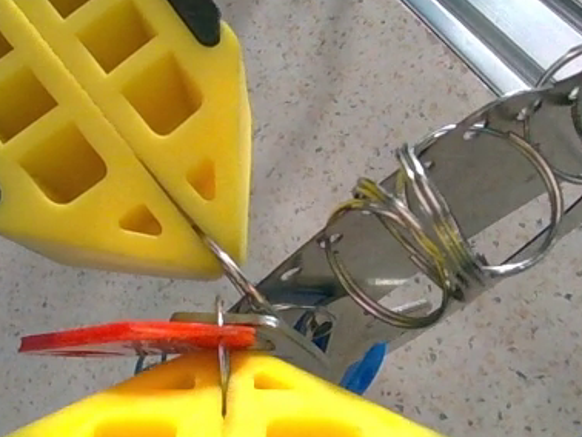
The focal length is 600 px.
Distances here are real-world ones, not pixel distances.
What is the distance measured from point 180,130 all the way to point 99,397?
0.04 meters

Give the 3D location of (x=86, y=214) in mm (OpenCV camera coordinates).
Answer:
(-31, -1, 88)

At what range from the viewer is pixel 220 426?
0.07 m

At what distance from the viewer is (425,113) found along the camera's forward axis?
0.29 metres

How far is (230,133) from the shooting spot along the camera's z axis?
3.68 inches

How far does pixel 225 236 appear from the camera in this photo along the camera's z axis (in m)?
0.10

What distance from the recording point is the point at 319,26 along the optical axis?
0.33 metres

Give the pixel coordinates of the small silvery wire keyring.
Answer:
(237, 270)

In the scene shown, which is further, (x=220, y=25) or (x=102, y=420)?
(x=220, y=25)

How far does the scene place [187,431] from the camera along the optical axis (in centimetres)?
7.0

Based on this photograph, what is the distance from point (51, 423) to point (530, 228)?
22.8 cm

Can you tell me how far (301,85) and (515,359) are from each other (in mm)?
168

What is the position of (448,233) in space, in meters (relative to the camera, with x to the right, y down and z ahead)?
(0.028, 0.002, 0.112)

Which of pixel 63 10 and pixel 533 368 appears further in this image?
pixel 533 368

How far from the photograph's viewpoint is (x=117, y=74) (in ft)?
0.29

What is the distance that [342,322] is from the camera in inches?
4.77

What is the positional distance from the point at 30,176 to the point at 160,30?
0.03 meters

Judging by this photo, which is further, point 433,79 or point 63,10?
point 433,79
